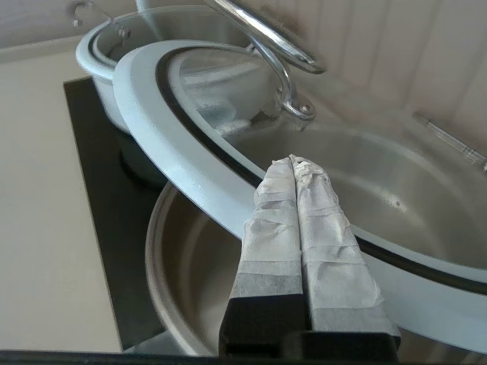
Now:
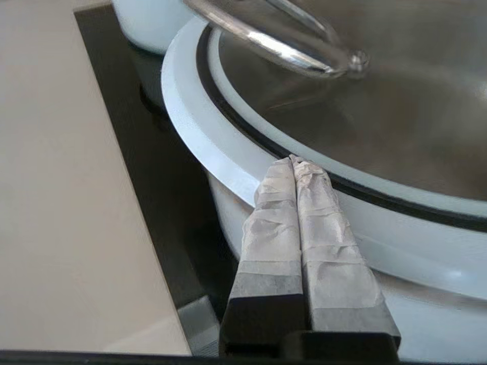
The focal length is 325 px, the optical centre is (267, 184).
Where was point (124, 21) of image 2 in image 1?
[109, 109]
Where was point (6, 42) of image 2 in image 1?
[2, 110]
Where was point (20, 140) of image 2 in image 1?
[12, 222]
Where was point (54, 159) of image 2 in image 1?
[40, 245]
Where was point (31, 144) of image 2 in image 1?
[21, 227]
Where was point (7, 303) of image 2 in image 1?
out of view
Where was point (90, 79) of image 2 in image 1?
[76, 160]
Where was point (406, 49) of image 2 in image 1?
[335, 167]
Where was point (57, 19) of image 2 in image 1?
[50, 86]
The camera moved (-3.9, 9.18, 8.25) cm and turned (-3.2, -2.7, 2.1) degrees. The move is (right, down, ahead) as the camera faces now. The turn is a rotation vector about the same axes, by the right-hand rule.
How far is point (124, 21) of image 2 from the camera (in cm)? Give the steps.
In image 1: (109, 109)
Lens distortion: small
With the camera's turn undone = (109, 109) rotated by (3.2, 2.7, -2.1) degrees = (123, 97)
Disparity in y = 97 - 21 = 76 px
Pixels from centre = 97 - 184 = -87 px
Depth = (focal length × move down - pixels from centre × move ahead) / disparity = (325 × 9.18 - (-87) × 8.25) / 76 = (2983.5 - (-717.75)) / 76 = 3701.25 / 76 = 48.7 cm
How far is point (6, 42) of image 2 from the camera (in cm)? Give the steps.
In image 1: (2, 110)
Lens distortion: too large to triangulate
Depth ≈ 59.5 cm
